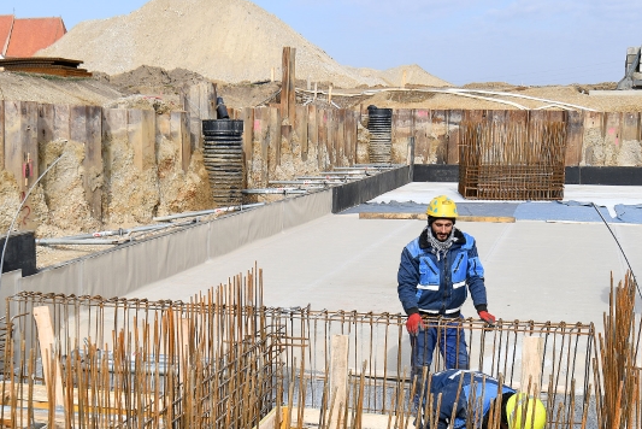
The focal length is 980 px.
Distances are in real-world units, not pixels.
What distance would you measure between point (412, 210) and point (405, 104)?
24502 mm

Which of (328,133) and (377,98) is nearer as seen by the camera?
(328,133)

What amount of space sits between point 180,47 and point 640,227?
207 feet

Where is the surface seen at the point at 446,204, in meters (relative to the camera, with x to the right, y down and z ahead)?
(0.74, -0.05, 6.09)

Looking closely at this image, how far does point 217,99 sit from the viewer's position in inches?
713

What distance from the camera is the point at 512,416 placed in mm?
4274

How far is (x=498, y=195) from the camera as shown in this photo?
2032 centimetres

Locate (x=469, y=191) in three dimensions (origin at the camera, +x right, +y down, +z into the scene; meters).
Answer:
(2.98, -0.45, 20.67)

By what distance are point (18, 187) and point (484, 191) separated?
1117cm

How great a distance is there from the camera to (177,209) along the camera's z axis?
15.5 meters

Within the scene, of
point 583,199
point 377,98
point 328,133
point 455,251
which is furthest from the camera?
point 377,98

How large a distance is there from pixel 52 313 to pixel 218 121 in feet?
29.7

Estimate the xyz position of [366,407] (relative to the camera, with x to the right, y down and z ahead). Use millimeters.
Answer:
(316, 1338, 6783)

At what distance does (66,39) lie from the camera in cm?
7693

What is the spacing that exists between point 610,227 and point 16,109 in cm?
940

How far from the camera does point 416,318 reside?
5.81 meters

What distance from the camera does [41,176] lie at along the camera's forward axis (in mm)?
11255

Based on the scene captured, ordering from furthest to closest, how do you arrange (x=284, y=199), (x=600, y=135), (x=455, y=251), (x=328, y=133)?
(x=600, y=135) > (x=328, y=133) > (x=284, y=199) > (x=455, y=251)

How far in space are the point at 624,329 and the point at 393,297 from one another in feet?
16.0

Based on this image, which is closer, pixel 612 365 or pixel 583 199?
pixel 612 365

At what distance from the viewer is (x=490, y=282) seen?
1090 centimetres

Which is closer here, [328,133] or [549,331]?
[549,331]

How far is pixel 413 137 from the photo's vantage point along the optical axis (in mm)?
29969
